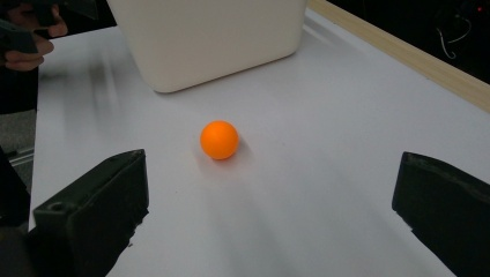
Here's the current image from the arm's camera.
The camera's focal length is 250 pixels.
width (the orange ball at (220, 140)) ... 3.8 cm
the orange ball at (220, 140) distance from viewpoint ... 24.7 cm
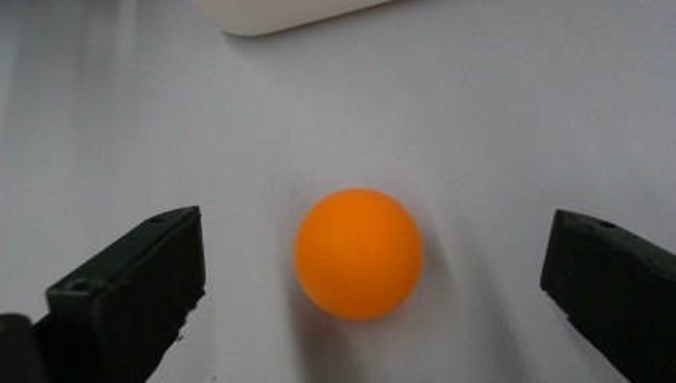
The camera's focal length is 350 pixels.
the orange ball at (357, 259) distance from viewpoint ... 9.3 cm
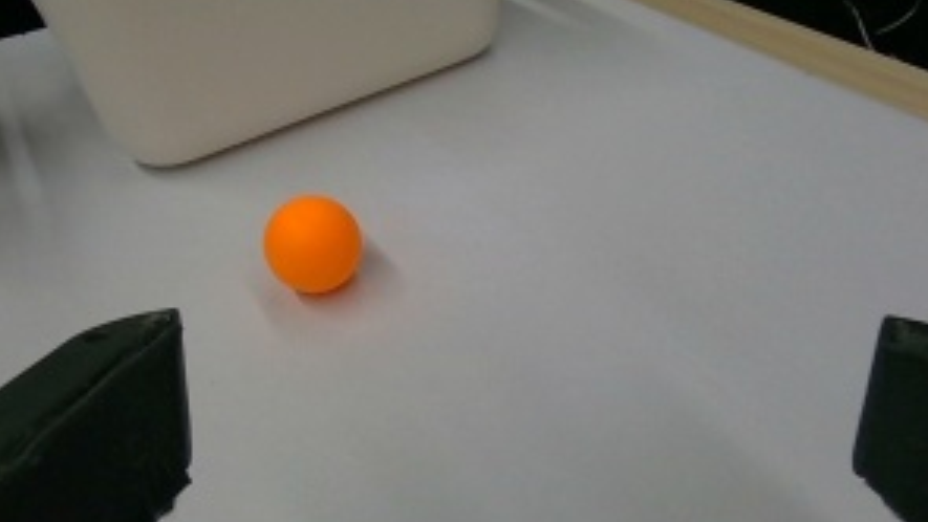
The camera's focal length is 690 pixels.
the orange ball at (313, 237) distance from viewpoint ... 26.8 cm
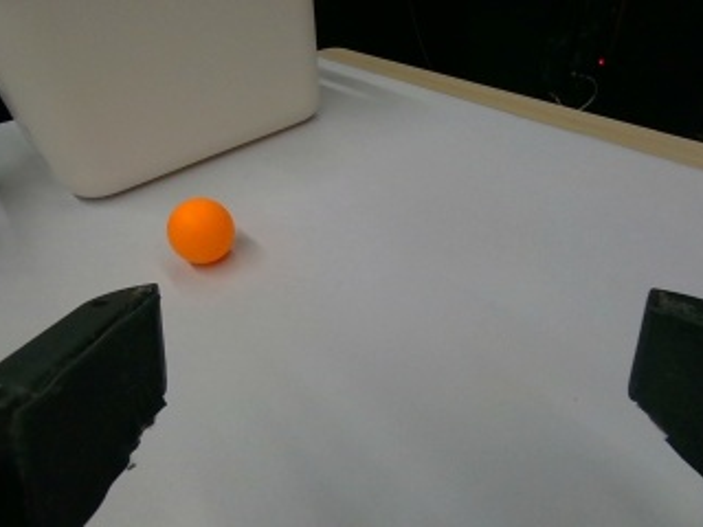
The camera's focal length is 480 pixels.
the orange ball at (203, 229) distance from viewpoint ... 28.0 cm
